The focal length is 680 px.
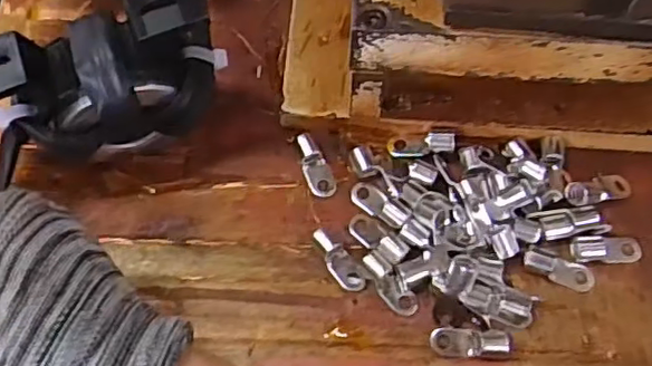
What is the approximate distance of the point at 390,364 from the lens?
293 millimetres

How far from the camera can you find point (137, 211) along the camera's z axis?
322mm

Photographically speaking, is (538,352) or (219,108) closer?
(538,352)

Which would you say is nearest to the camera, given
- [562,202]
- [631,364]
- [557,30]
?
[557,30]

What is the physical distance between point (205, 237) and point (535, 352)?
0.156 meters

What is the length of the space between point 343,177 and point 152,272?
0.323ft

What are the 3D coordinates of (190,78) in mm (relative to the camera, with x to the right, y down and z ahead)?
(-59, -45, 296)

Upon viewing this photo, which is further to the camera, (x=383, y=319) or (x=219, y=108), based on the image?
(x=219, y=108)

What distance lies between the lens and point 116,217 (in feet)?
1.051

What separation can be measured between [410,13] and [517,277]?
0.127 meters

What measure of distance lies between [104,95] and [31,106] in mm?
40

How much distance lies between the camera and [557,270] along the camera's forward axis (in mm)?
305

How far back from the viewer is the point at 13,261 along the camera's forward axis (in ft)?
0.704

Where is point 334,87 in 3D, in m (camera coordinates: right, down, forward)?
(0.004, -0.046, 0.331)

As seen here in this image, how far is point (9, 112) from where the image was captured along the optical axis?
11.50 inches

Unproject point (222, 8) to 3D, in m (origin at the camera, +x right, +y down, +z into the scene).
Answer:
(-0.057, -0.096, 0.374)

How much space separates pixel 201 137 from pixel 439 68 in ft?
0.413

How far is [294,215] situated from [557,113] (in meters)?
0.134

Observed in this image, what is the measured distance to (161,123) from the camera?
300 millimetres

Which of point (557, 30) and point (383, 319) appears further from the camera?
point (383, 319)

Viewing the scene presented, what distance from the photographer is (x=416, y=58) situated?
0.276m

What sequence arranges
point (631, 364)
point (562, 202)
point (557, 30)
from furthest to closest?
point (562, 202) > point (631, 364) > point (557, 30)

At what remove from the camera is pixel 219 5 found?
0.375m
